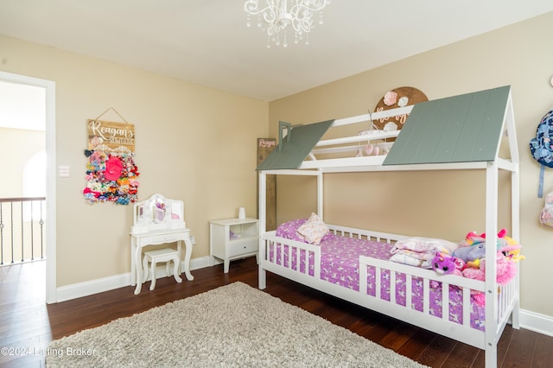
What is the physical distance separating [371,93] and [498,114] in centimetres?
158

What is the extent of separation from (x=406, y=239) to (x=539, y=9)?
2.04m

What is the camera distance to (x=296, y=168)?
8.75 ft

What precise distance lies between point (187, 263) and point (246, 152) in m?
1.88

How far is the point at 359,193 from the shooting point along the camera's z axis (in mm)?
3275

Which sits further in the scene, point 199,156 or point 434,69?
point 199,156

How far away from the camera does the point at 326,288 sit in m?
2.44

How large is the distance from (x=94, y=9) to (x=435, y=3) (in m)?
2.56

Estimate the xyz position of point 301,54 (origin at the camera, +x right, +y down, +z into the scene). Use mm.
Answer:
(256, -1342, 2811)

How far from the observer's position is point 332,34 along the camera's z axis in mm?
2408

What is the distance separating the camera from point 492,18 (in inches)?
85.8

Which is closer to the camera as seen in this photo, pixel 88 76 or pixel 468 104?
pixel 468 104

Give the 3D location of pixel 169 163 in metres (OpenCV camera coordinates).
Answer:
(-1.38, -0.26, 3.49)

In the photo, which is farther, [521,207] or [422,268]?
[521,207]

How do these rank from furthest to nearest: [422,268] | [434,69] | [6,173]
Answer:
[6,173]
[434,69]
[422,268]

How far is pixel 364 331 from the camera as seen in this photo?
7.17 ft

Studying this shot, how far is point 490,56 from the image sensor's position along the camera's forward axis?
7.78 feet

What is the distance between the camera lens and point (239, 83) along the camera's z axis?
368cm

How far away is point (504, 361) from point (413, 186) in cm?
153

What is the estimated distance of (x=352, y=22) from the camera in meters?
2.23

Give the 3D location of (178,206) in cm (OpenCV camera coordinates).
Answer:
(-123, 29, 338)

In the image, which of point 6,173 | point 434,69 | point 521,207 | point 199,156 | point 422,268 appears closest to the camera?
point 422,268

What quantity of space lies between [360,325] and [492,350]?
0.91 meters
